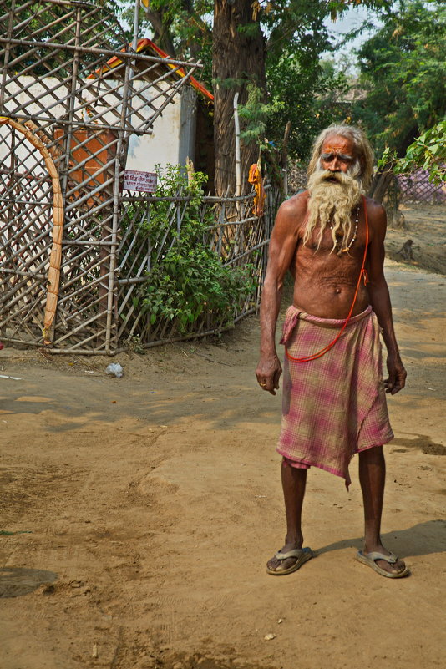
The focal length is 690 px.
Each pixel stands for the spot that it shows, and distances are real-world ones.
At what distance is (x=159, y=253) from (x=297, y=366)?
4773 mm

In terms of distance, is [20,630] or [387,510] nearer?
[20,630]

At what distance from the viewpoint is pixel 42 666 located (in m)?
2.00

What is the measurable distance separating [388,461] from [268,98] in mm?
10002

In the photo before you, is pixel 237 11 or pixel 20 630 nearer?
pixel 20 630

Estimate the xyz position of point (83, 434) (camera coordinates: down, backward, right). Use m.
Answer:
(0.69, -4.78, -0.97)

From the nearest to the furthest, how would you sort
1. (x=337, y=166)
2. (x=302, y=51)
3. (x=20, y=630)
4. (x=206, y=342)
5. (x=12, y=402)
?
(x=20, y=630)
(x=337, y=166)
(x=12, y=402)
(x=206, y=342)
(x=302, y=51)

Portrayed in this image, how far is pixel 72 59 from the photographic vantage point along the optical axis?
6.33 metres

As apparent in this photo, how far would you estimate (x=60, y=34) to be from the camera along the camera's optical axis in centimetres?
631

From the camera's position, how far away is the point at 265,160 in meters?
10.2

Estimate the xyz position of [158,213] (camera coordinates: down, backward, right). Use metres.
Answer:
(-1.25, -7.17, -0.67)

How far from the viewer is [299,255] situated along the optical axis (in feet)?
8.72

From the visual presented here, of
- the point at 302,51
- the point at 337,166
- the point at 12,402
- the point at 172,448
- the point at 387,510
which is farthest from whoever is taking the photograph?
the point at 302,51

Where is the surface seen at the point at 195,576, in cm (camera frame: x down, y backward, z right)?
(91, -260, -10)

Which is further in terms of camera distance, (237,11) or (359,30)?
(359,30)

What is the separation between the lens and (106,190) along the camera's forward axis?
659 centimetres

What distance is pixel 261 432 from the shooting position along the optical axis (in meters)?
4.88

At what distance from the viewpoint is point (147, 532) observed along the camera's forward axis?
3.07 meters

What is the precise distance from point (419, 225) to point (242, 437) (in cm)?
1654

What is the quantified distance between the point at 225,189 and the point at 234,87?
146 centimetres

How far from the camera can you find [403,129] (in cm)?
1553

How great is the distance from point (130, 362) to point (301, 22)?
23.5ft

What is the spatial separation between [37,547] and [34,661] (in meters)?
0.88
